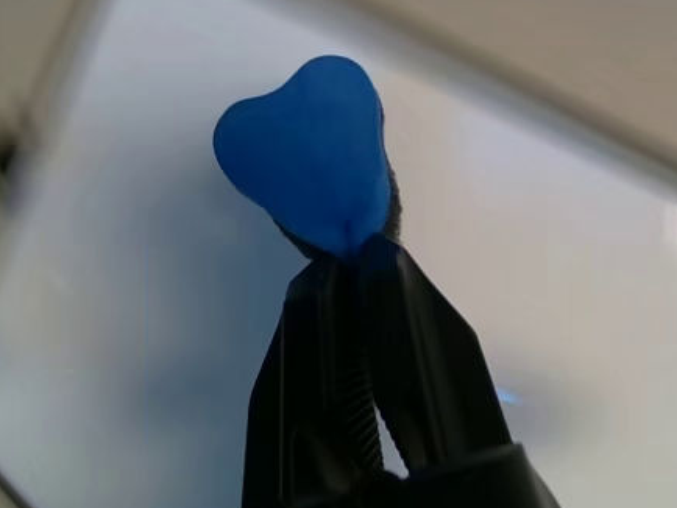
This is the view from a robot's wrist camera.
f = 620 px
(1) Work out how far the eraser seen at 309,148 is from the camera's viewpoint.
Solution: Around 0.128m.
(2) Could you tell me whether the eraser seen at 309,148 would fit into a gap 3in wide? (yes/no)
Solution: Yes.
